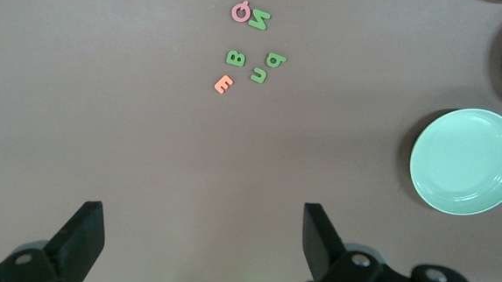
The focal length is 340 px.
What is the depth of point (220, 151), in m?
0.65
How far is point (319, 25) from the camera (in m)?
0.61
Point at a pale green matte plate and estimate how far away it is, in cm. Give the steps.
Pixel: (456, 158)
Opposite edges: (456, 110), (456, 214)
Apparent span = 214 − 110 = 104 px
True span ≈ 19.1 cm
Distance from the camera = focal length × true span / apparent span = 340 × 19.1 / 104 = 62.4 cm
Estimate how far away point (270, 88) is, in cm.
62.6
